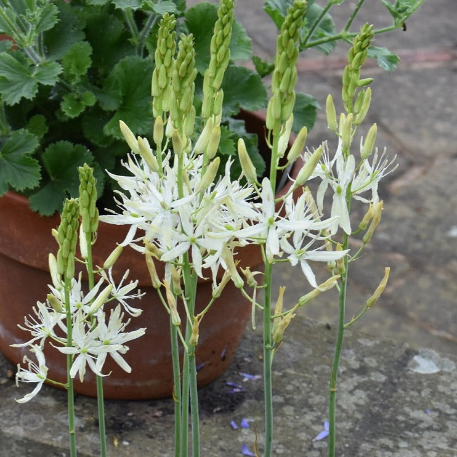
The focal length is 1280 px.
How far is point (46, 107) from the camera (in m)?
1.10
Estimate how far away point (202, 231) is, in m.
0.75
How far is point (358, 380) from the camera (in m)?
1.17
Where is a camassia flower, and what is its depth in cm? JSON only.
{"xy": [32, 372], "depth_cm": 87.8}
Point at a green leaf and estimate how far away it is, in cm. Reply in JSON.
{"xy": [131, 95], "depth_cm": 104.2}
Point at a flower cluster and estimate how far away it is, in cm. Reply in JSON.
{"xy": [78, 314], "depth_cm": 80.9}
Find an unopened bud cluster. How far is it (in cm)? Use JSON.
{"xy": [183, 87], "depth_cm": 73.7}
